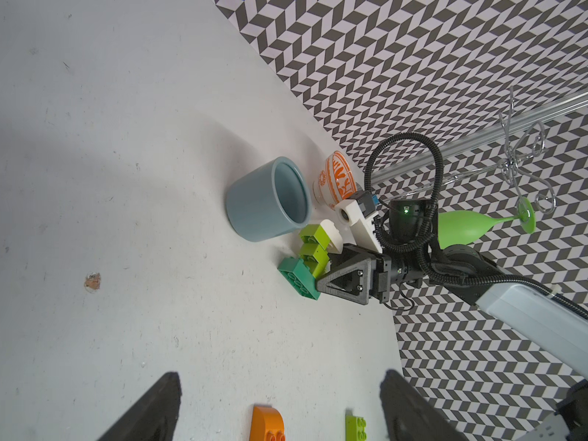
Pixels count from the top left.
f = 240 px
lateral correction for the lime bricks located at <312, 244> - Right.
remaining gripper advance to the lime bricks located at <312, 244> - 256 millimetres.
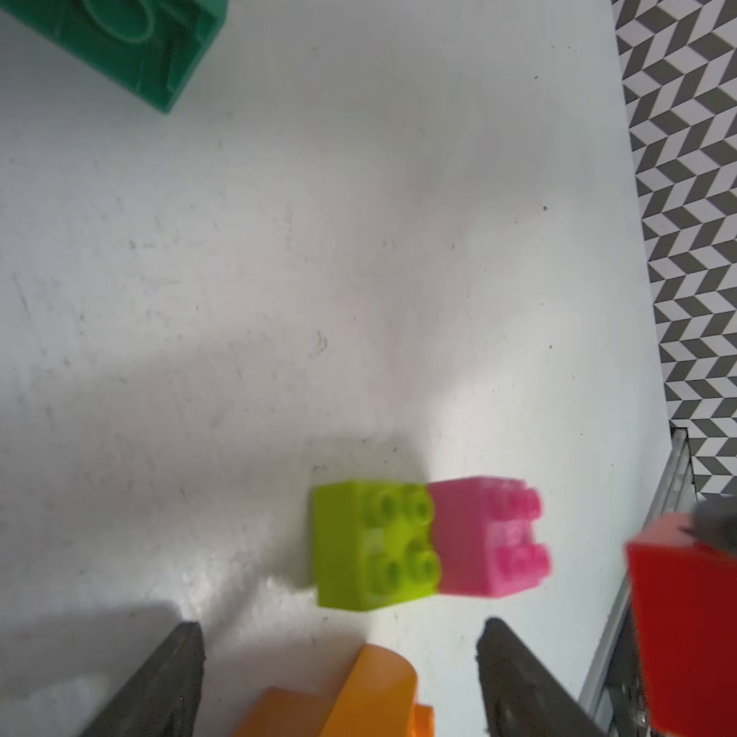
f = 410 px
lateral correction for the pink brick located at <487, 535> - Right.
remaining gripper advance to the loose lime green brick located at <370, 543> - 22 millimetres.
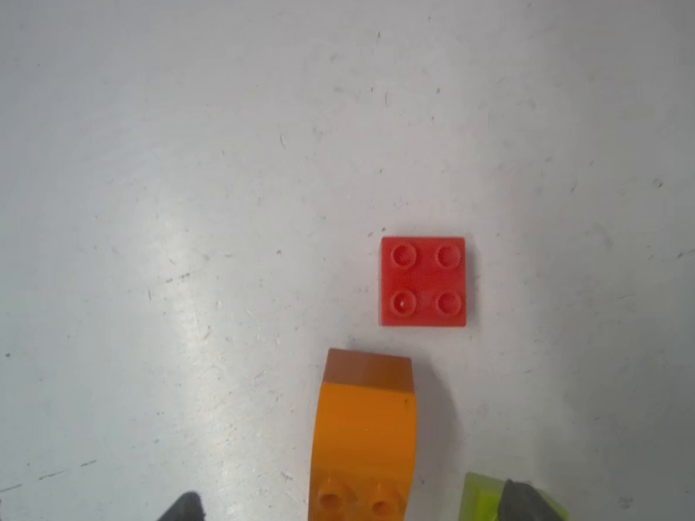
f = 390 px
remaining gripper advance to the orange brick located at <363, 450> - 25 millimetres.
